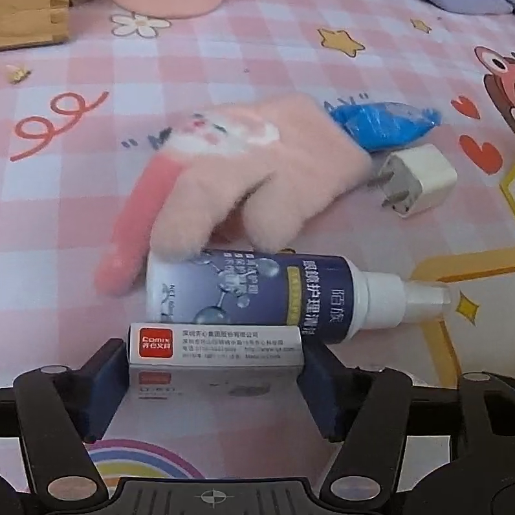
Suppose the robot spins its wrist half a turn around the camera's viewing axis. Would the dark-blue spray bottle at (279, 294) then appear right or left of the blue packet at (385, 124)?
Right.
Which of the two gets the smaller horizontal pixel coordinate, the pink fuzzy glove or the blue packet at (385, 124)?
The pink fuzzy glove.
